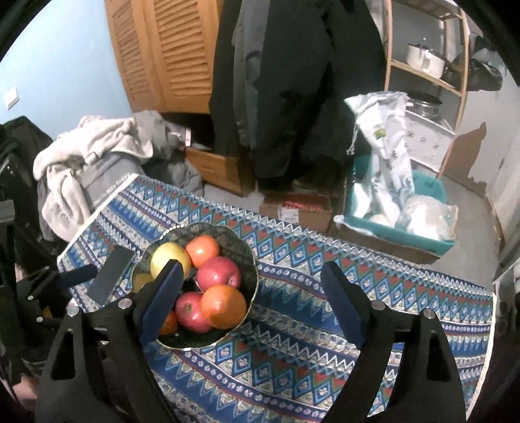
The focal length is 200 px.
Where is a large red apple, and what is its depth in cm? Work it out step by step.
Position in the image: (217, 270)
Endpoints: (196, 274), (239, 271)
Size in the image = √((239 - 196)² + (274 - 271)²) = 43 px
Real size ≈ 6.8 cm
Distance = focal length × real size / size in the image = 200 × 6.8 / 43 = 31.6 cm
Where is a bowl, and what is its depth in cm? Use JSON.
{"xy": [233, 249], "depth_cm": 35.7}
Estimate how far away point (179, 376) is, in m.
0.225
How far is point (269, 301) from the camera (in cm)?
29.9
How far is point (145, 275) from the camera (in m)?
0.302
